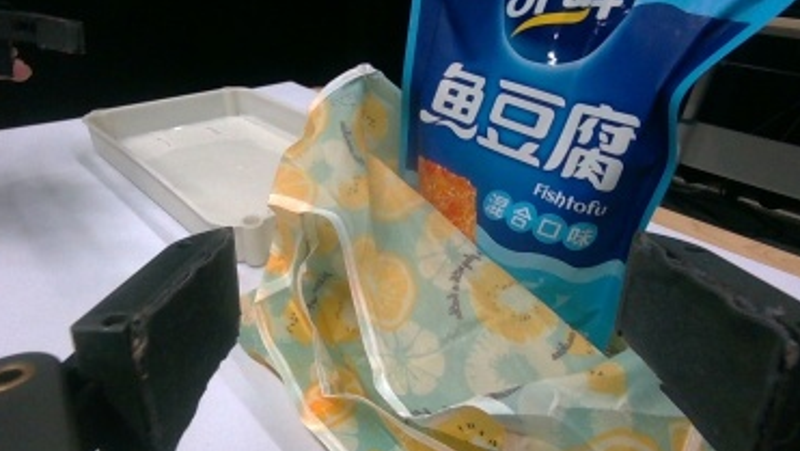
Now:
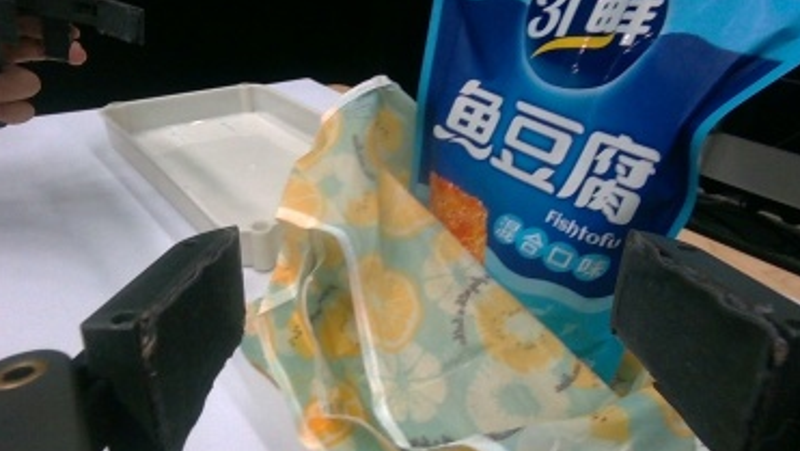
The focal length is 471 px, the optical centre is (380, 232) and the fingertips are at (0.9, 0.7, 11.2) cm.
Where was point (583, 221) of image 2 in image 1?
[569, 191]
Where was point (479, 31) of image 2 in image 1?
[460, 14]
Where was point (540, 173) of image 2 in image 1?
[525, 148]
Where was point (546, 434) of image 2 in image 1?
[545, 390]
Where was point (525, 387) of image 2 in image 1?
[521, 356]
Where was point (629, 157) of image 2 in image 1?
[610, 124]
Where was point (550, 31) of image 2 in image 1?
[529, 9]
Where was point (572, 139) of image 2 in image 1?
[554, 112]
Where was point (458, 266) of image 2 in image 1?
[450, 244]
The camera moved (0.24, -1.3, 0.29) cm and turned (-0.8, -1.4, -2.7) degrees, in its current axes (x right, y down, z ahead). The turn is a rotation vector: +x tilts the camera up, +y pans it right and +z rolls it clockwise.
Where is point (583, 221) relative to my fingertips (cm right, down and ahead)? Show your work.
Same point in image 1: (569, 191)
Lens distortion: small
With the camera's turn undone = (569, 191) rotated by (0.8, 1.4, 2.7) degrees = (585, 193)
Shift in y = 193 - 221 = -28 px
Pixels from centre = 193 - 232 = -39 px
Depth = (focal length × move down - pixels from centre × move ahead) / shift = (471 × (-1.3) - (-39) × 0.29) / (-28) = (-612.3 - (-11.31)) / (-28) = -600.99 / (-28) = 21.5 cm
Right of the camera = (x - centre x) × depth / focal length = (583 - 380) × 21.5 / 471 = 9.3 cm
Down from the camera = (y - centre y) × depth / focal length = (221 - 232) × 21.5 / 471 = -0.5 cm
Offset = (right, down, depth) - fingertips = (9.3, -0.5, 21.5) - (0.9, 0.7, 11.2) = (8.4, -1.2, 10.3) cm
Would the fingertips close on that exact spot? no
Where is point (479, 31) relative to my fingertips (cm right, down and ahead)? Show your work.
Same point in image 1: (460, 14)
Lens distortion: small
With the camera's turn undone = (460, 14) rotated by (0.8, 1.4, 2.7) degrees = (483, 9)
Shift in y = 9 - 31 = -22 px
Pixels from centre = 9 - 232 = -223 px
Depth = (focal length × move down - pixels from centre × move ahead) / shift = (471 × (-1.3) - (-223) × 0.29) / (-22) = (-612.3 - (-64.67)) / (-22) = -547.63 / (-22) = 24.9 cm
Right of the camera = (x - centre x) × depth / focal length = (479 - 380) × 24.9 / 471 = 5.2 cm
Down from the camera = (y - centre y) × depth / focal length = (31 - 232) × 24.9 / 471 = -10.6 cm
Offset = (right, down, depth) - fingertips = (5.2, -10.6, 24.9) - (0.9, 0.7, 11.2) = (4.3, -11.3, 13.7) cm
Would the fingertips close on that exact spot? no
